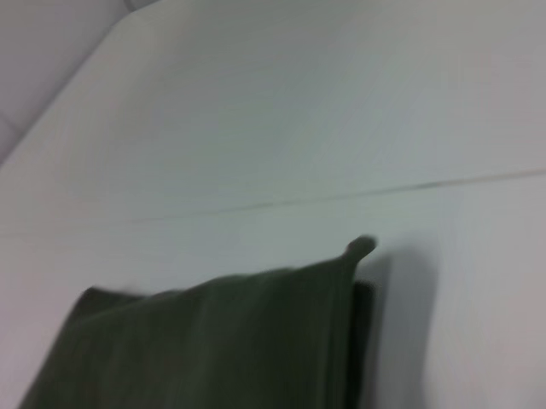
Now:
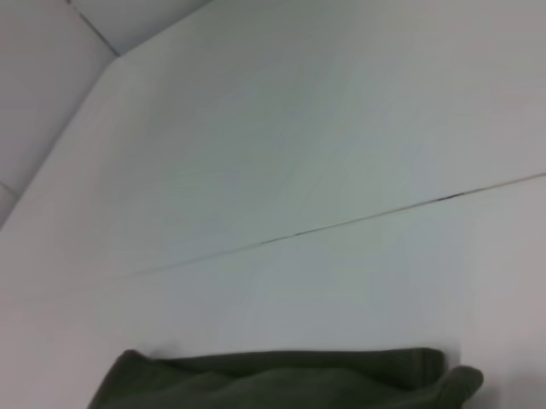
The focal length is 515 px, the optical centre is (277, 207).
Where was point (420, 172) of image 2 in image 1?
[405, 158]
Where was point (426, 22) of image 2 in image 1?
[434, 17]
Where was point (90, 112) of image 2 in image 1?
[99, 62]
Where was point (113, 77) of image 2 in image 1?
[126, 31]
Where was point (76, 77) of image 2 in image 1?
[89, 26]
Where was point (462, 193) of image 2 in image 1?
[440, 182]
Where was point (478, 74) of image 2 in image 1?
[473, 74]
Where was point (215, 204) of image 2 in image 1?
[211, 166]
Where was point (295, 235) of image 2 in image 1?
[282, 203]
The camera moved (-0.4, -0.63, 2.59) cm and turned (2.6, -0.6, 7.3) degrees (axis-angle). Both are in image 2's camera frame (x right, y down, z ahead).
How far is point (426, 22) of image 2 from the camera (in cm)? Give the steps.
In image 1: (434, 17)
Lens distortion: small
Without the rotation = (434, 17) rotated by (-2.6, 0.6, -7.3) degrees = (414, 24)
Shift in x = 414 - 426 = -12 px
Pixels from centre = 414 - 277 = 137 px
Depth = (focal length * move right - pixels from centre * move ahead) / shift = (515 * (-0.4) - 137 * 2.59) / (-12) = (-206 - 354.83) / (-12) = -560.83 / (-12) = 46.7 cm
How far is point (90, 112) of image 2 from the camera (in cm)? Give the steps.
In image 1: (99, 62)
Lens distortion: small
Without the rotation = (99, 62) rotated by (-2.6, 0.6, -7.3) degrees = (92, 110)
Shift in x = 92 - 90 = 2 px, too small to triangulate
Estimated depth: about 93.7 cm
